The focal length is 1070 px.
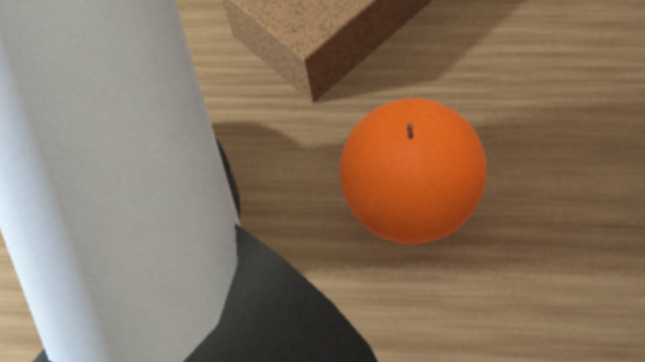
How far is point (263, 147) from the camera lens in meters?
0.565

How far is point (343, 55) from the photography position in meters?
0.564

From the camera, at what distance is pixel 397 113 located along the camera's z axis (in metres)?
0.494

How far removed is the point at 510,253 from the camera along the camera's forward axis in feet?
1.712

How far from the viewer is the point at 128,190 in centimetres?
24.6

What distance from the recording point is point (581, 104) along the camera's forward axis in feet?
1.828

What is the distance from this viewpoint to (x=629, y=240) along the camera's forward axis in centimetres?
51.9

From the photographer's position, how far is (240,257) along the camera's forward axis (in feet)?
0.889
